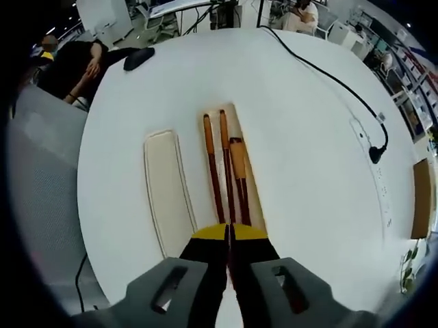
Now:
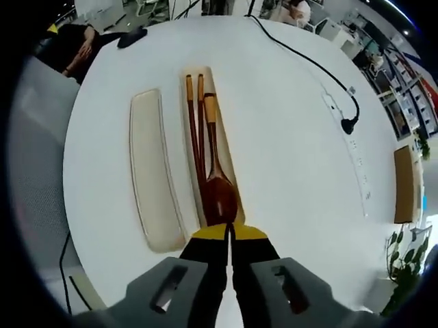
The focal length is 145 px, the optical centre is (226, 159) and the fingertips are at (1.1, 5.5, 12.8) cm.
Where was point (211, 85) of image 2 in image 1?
[237, 125]
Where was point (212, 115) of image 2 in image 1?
[241, 169]
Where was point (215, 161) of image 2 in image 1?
[247, 222]
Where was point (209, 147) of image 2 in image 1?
[240, 210]
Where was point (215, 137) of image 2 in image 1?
[246, 197]
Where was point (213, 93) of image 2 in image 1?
[240, 138]
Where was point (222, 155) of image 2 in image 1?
[254, 212]
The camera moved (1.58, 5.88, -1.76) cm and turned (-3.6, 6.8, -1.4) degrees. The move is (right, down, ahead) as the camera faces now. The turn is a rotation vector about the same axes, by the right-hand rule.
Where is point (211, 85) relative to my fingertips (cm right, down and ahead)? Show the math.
Match in image 1: (237, 125)
Lens distortion: too large to triangulate
Depth ~ 20.2 cm
Right of the camera ~ -2.3 cm
Down from the camera ~ -11.3 cm
Offset = (right, down, depth) - fingertips = (-2.3, -11.3, 20.2) - (1.1, 5.5, 12.8) = (-3.4, -16.8, 7.4) cm
If I closed now, would that point be between the fingertips? no
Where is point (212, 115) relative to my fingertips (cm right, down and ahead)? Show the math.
Match in image 1: (241, 169)
Lens distortion: small
With the camera's turn undone = (241, 169) rotated by (3.6, -6.8, 1.4) degrees = (224, 160)
Parallax in y = 160 - 115 = 45 px
Pixels from centre = 160 - 159 = 1 px
Depth = (focal length * move down - pixels from centre * move ahead) / parallax = (145 * 5.88 - 1 * (-1.76)) / 45 = (852.6 - (-1.76)) / 45 = 854.36 / 45 = 19.0 cm
Right of the camera = (x - centre x) * depth / focal length = (212 - 226) * 19.0 / 145 = -1.8 cm
Down from the camera = (y - centre y) * depth / focal length = (115 - 159) * 19.0 / 145 = -5.8 cm
Offset = (right, down, depth) - fingertips = (-1.8, -5.8, 19.0) - (1.1, 5.5, 12.8) = (-2.9, -11.3, 6.2) cm
If I closed now, would that point be between the fingertips? no
